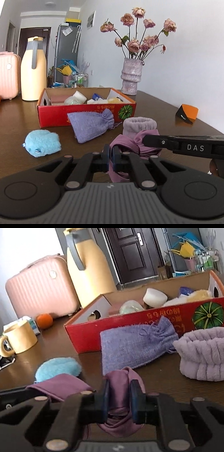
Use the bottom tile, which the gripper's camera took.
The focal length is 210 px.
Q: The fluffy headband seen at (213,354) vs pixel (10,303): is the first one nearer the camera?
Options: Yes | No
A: Yes
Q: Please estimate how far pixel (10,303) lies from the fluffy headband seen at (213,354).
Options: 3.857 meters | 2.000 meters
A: 3.857 meters
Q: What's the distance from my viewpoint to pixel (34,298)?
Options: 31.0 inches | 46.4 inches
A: 31.0 inches
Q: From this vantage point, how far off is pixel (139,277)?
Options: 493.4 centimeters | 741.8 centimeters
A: 493.4 centimeters
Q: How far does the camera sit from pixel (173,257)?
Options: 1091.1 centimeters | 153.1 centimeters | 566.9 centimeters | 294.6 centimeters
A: 294.6 centimeters
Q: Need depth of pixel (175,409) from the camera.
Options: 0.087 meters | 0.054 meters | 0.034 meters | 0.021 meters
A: 0.087 meters
